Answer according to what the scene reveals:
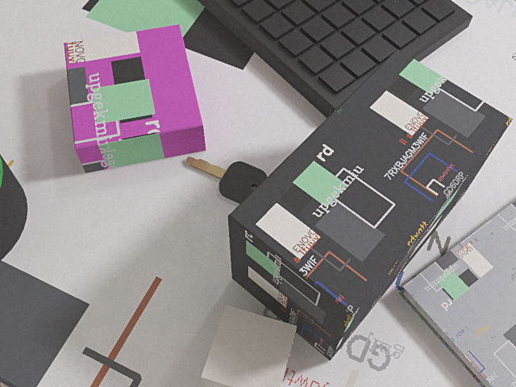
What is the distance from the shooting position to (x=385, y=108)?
285 millimetres

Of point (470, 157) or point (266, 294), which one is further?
point (266, 294)

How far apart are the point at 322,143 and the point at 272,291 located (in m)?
0.075

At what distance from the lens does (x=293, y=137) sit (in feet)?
1.206

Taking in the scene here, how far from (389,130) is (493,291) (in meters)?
0.105

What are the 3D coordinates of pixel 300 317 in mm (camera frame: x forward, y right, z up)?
(284, 20, -59)

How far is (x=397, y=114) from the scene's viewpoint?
11.16 inches

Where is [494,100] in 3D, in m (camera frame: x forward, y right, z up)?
(0.384, 0.153, 0.060)

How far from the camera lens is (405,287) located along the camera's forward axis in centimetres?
30.9

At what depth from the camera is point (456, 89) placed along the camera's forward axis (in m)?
0.291

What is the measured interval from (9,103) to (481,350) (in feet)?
1.023

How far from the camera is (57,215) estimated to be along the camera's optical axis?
33.9 centimetres

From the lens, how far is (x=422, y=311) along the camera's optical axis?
0.310 meters

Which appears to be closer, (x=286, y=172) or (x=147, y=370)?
(x=286, y=172)

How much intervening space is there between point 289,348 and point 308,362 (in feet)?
0.120

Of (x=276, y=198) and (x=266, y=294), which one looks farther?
(x=266, y=294)

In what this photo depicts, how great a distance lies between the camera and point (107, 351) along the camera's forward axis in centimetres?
30.1

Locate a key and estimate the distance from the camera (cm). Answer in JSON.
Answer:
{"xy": [232, 177], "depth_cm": 34.9}
